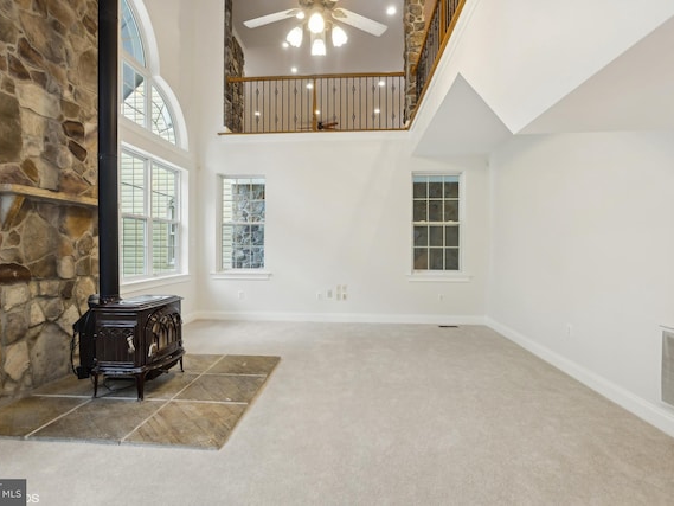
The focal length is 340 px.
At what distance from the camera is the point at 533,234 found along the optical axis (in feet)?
13.7

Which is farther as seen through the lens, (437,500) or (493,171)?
(493,171)

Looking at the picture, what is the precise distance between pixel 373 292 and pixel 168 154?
3.69m

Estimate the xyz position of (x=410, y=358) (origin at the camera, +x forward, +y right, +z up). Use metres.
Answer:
(3.80, 0.81, -1.17)

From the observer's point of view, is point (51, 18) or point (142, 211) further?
point (142, 211)

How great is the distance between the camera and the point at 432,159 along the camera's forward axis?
5.54 metres

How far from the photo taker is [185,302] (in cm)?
518

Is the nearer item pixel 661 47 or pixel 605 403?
pixel 661 47

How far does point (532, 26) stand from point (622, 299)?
2218 mm

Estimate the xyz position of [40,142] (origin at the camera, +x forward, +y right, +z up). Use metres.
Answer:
(2.73, -2.47, 0.92)

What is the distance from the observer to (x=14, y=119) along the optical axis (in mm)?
2505

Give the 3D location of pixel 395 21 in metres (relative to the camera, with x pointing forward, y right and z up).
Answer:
(7.51, 1.26, 5.06)

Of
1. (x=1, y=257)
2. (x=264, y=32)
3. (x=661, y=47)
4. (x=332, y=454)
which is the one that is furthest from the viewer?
(x=264, y=32)

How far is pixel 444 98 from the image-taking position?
3.38 meters

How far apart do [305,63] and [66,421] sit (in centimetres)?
898

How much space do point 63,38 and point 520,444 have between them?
189 inches

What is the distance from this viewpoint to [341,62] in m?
8.93

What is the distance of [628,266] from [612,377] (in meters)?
0.93

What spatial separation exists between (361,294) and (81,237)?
3.83 m

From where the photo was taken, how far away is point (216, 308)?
5612mm

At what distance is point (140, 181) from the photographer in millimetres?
4281

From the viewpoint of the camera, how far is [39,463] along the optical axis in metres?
1.81

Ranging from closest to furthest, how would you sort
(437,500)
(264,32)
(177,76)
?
(437,500) → (177,76) → (264,32)
